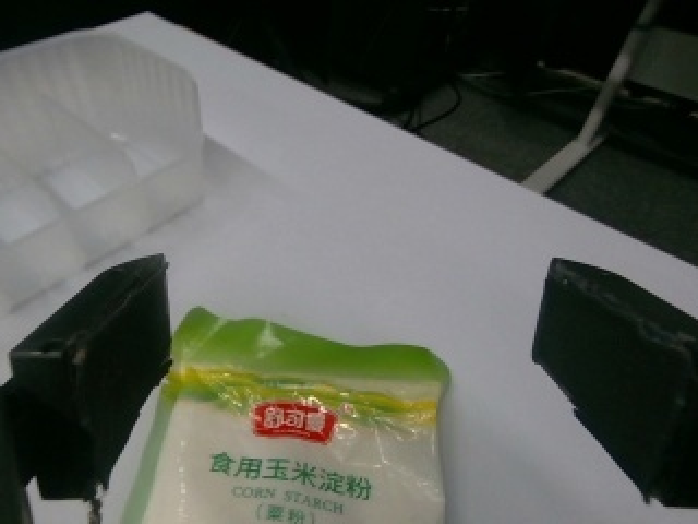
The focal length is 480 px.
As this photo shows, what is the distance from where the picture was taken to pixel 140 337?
0.254ft

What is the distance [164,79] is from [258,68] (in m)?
0.21

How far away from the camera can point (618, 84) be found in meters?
1.53

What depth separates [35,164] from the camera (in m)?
0.35

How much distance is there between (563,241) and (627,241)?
0.153ft

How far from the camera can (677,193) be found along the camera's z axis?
1552 millimetres

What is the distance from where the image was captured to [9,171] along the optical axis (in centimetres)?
33.8

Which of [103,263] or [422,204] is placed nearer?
[103,263]

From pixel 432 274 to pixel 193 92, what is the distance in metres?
0.21

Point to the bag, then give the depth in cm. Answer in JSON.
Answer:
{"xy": [302, 435], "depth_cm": 22.3}

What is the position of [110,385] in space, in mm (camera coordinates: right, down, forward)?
(-36, 18, 68)

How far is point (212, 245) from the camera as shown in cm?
33.2

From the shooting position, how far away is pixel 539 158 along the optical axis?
1630 mm

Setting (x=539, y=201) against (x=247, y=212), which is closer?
(x=247, y=212)

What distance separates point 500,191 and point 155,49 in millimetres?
427

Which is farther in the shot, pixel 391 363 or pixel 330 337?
pixel 330 337

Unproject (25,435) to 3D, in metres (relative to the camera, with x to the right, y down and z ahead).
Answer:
(-0.045, 0.024, 0.062)

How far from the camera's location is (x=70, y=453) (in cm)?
6.3

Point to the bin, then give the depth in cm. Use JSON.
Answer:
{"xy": [7, 206], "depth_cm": 33.6}
